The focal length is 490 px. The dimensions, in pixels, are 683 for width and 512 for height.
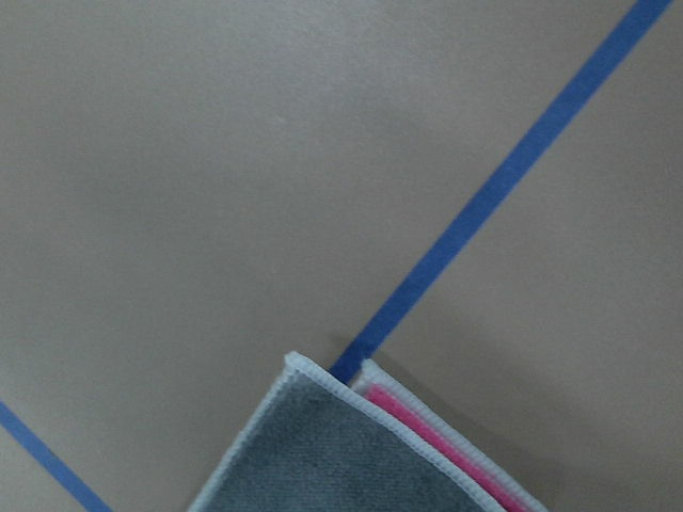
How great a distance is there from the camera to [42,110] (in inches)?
9.46

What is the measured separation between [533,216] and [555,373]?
63 mm

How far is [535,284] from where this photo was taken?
194 millimetres

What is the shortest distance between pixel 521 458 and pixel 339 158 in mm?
143

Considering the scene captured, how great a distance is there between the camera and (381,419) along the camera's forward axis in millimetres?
207

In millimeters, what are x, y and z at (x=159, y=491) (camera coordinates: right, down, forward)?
(-87, 113, 234)

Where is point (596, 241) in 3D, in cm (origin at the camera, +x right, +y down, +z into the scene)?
(9.7, -0.5, 18.8)

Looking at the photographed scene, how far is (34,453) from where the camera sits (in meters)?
0.25

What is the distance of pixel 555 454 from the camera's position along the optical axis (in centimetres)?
19.5

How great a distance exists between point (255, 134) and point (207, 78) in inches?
1.36

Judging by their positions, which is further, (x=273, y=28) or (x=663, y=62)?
(x=273, y=28)

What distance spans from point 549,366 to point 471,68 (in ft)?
0.40

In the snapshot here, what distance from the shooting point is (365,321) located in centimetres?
20.9

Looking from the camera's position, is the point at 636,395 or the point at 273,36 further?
the point at 273,36

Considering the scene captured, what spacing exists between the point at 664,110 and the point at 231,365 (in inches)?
8.00

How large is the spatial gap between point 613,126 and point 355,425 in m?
0.16

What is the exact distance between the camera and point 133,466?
0.24m

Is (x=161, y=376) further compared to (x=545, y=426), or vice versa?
(x=161, y=376)

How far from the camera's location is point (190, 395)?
229 millimetres

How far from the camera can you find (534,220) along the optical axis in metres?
0.19

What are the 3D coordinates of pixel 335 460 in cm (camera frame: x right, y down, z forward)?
(-0.3, 8.9, 21.3)
